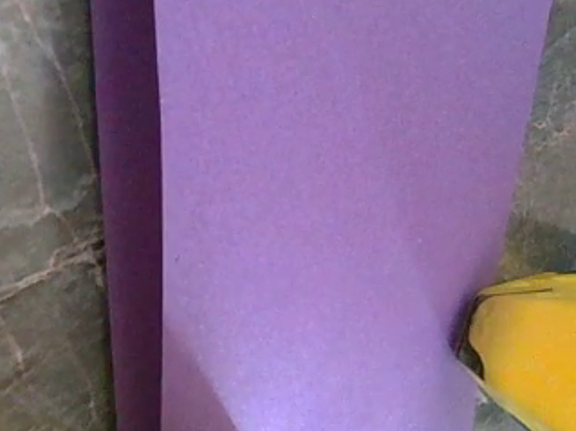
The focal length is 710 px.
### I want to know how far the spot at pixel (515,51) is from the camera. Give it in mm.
~134 millimetres.

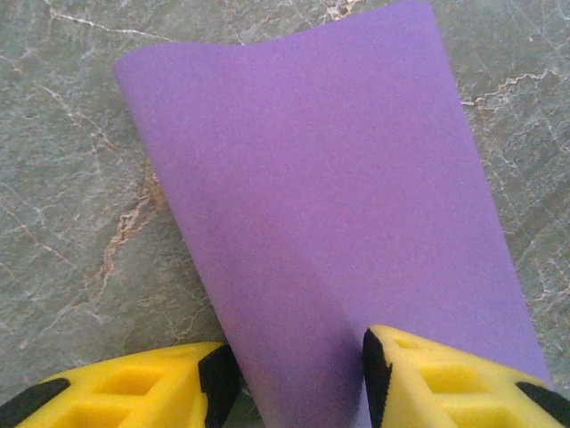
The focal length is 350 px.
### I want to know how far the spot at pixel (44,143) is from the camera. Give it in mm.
~82 millimetres.

